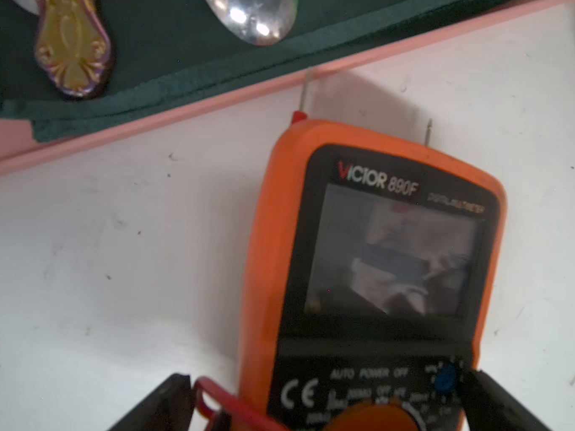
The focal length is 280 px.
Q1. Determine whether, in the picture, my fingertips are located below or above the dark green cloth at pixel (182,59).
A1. Below.

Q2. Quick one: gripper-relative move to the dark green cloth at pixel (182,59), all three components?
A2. 2.3 inches to the left, then 3.6 inches up, then 2.6 inches forward.

